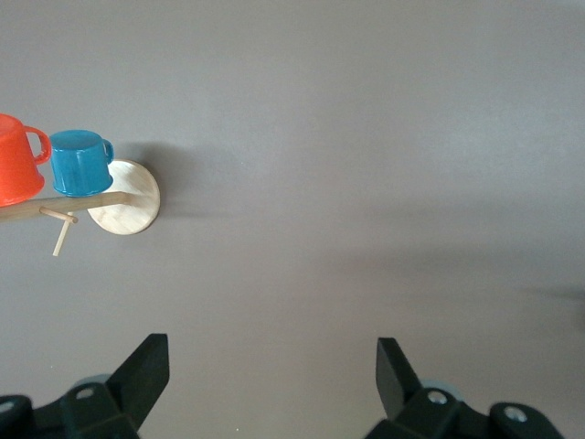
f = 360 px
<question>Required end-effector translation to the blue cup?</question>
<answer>Left 0.266m, up 0.124m, forward 0.303m.</answer>
